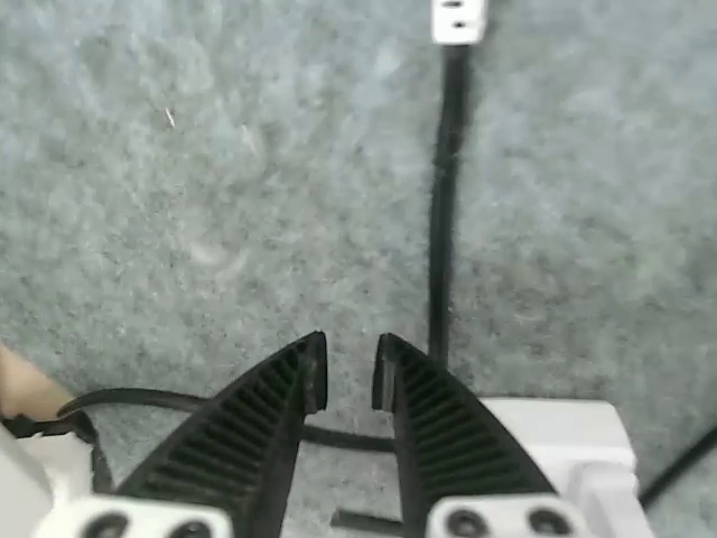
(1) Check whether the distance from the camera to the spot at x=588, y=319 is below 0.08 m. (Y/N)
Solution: N
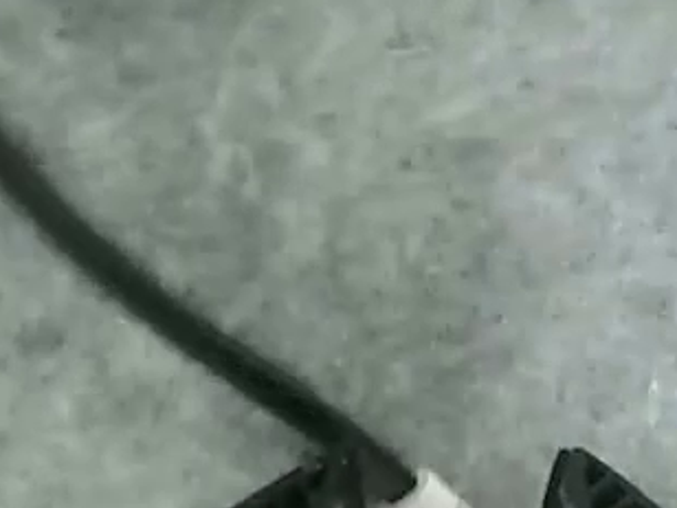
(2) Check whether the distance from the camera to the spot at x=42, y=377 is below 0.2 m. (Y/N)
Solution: Y
